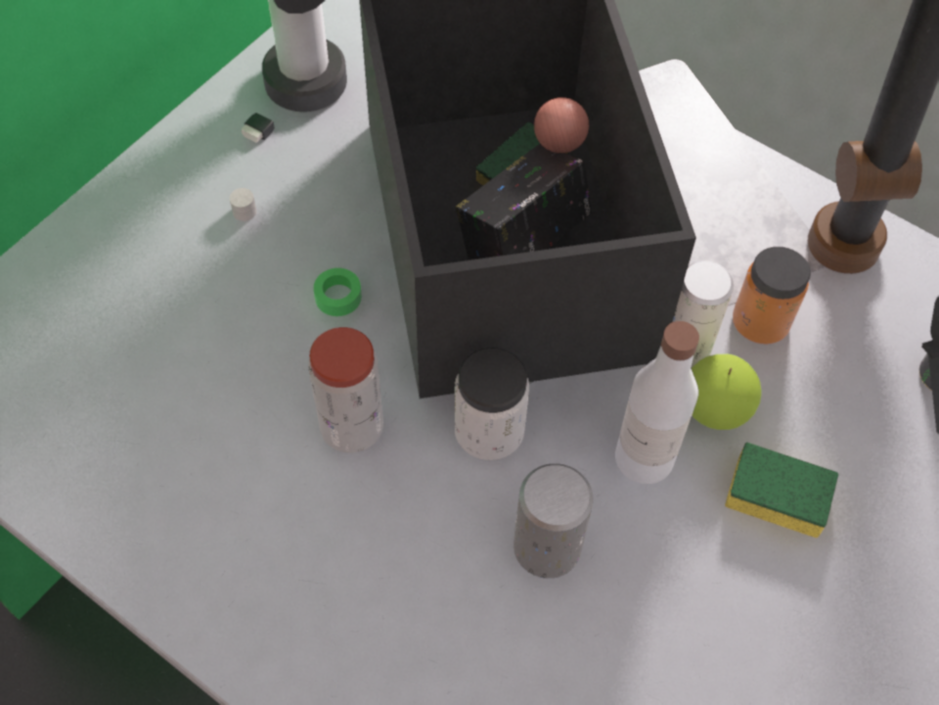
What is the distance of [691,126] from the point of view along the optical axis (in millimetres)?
1473

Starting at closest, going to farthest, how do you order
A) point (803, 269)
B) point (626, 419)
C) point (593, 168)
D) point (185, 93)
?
point (626, 419)
point (803, 269)
point (593, 168)
point (185, 93)

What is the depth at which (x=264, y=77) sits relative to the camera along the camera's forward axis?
57.59 inches

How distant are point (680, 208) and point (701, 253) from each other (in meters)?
0.256

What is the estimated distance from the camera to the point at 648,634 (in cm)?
114.5

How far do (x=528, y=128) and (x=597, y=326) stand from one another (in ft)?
1.072

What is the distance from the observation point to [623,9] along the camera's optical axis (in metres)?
1.964

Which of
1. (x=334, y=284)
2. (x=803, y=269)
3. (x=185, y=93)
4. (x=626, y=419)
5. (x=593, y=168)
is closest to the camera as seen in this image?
(x=626, y=419)

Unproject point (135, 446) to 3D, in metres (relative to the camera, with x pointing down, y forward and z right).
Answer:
(0.095, 1.239, -0.339)

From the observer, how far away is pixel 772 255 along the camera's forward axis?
1252 mm

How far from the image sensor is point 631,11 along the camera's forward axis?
1.957 meters

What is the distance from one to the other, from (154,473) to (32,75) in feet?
1.602

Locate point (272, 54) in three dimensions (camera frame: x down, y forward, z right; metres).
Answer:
(-0.360, 1.478, -0.239)

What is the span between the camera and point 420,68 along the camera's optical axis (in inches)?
54.52

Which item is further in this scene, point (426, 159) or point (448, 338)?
point (426, 159)

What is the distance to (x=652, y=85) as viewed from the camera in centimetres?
150.7

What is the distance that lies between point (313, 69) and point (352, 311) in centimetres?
32.0

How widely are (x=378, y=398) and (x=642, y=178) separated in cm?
34.4

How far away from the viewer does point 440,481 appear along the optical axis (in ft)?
4.015

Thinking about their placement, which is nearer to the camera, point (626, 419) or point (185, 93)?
point (626, 419)

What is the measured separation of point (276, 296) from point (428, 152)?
0.261 m

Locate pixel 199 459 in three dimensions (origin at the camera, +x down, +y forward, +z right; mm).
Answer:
(108, 1232, -273)

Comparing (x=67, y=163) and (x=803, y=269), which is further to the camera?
(x=67, y=163)
